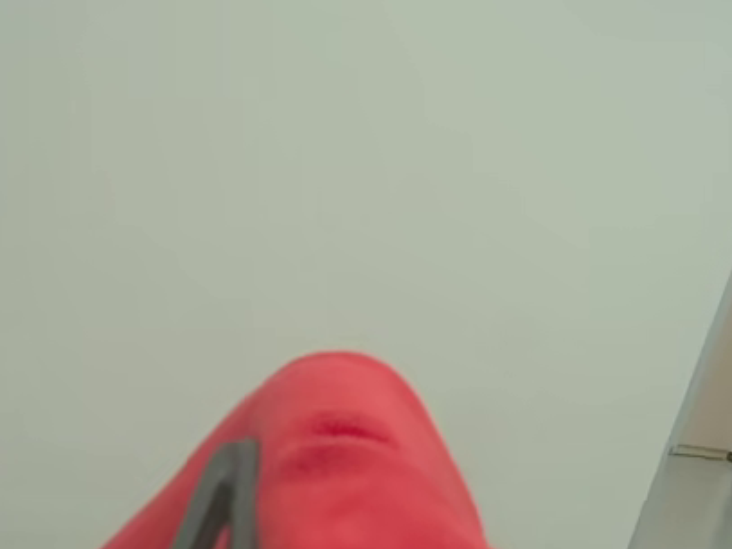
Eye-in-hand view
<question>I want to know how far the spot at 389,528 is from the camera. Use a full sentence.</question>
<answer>The spot at 389,528 lies at roughly 84 mm from the camera.</answer>
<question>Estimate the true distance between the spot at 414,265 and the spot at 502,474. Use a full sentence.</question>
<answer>The Euclidean distance from the spot at 414,265 to the spot at 502,474 measures 274 mm.</answer>
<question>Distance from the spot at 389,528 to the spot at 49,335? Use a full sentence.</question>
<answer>Measured point to point, the spot at 49,335 and the spot at 389,528 are 590 mm apart.</answer>
